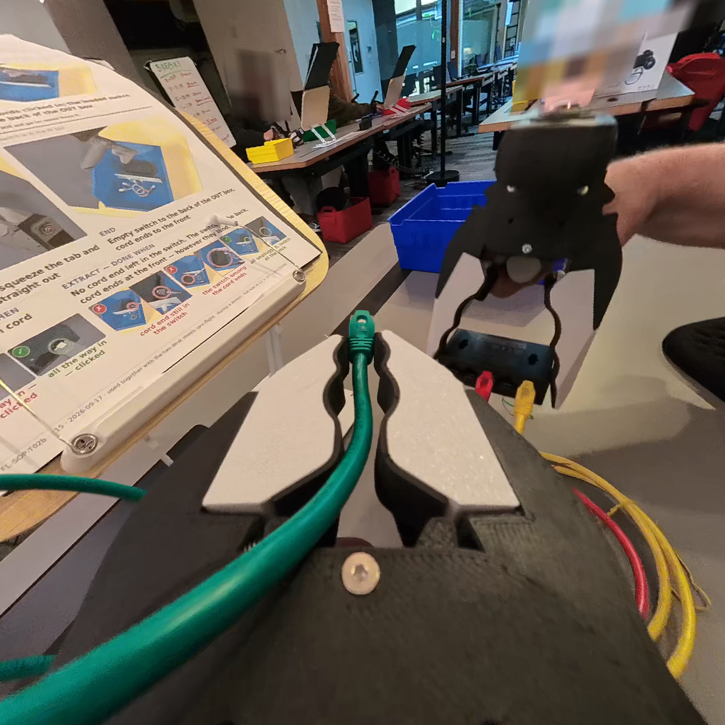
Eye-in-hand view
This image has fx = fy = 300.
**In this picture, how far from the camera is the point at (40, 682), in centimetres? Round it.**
I'd estimate 4cm.

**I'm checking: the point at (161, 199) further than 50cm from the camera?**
No

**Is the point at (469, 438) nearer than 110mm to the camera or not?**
Yes

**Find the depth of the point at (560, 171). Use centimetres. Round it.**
13cm.

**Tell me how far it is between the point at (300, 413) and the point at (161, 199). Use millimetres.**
I get 275mm.

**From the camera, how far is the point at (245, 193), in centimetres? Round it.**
Its depth is about 30cm.

